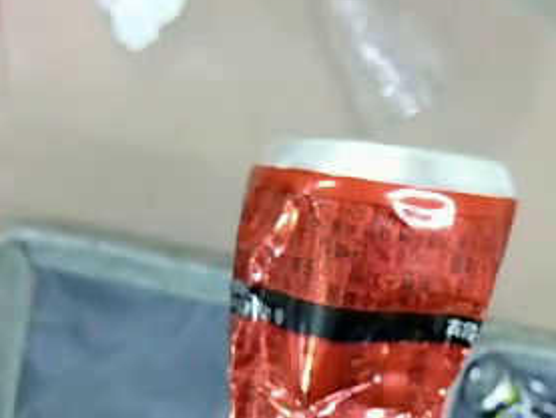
The 3D distance between the spot at pixel (472, 49) and the crushed red can @ (352, 394) comes to 56.2 cm.
The direct distance between the spot at pixel (332, 378) and the spot at pixel (189, 362) works out to 49.4 cm.
Measured from the camera, the farther of the spot at pixel (550, 51) and the crushed red can @ (352, 394) is the spot at pixel (550, 51).
